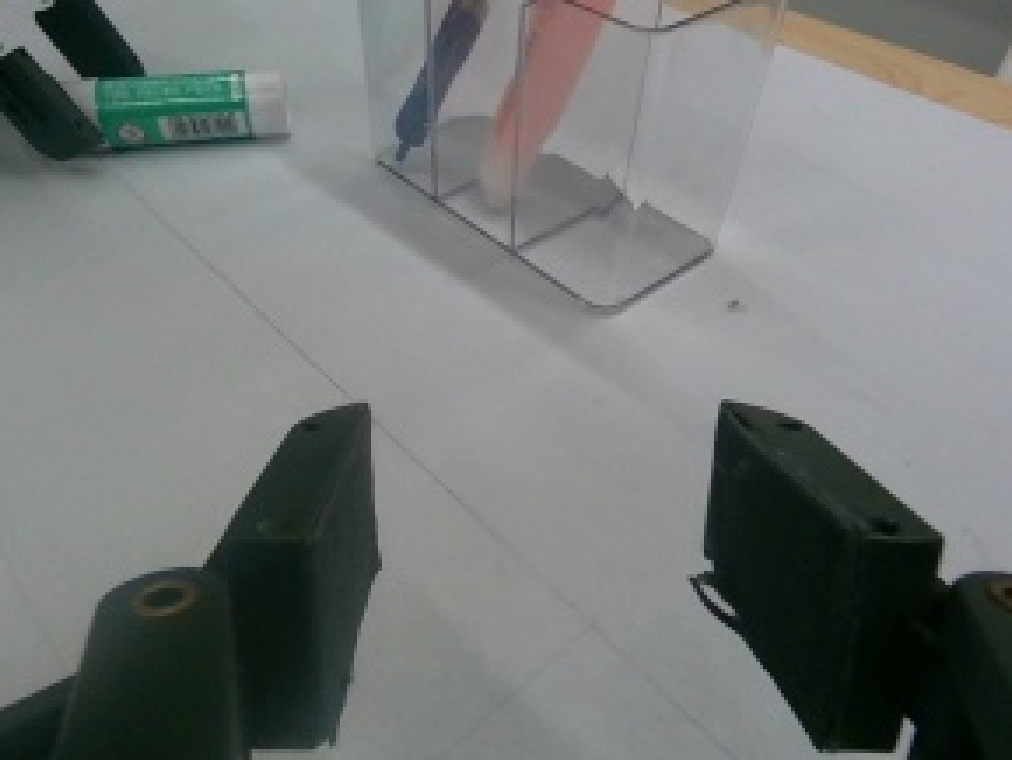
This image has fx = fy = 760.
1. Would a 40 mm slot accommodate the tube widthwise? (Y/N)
Y
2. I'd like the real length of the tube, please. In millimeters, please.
About 72 mm
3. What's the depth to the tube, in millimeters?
About 291 mm
